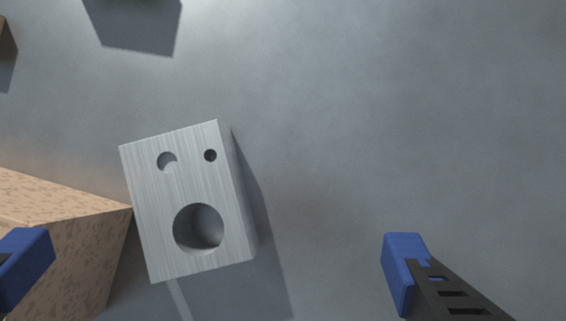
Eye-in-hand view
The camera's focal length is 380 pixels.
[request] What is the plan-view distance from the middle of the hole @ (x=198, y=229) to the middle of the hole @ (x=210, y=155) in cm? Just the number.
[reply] 4.5
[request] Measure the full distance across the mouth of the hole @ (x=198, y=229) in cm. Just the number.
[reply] 3.2
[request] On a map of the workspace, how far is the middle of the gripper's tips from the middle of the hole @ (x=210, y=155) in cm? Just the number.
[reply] 4.7
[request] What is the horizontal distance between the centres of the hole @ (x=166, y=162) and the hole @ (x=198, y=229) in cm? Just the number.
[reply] 4.5
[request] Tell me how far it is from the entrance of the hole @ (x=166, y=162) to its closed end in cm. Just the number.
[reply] 0.5
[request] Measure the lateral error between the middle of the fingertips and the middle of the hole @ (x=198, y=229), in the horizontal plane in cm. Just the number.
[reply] 4.3
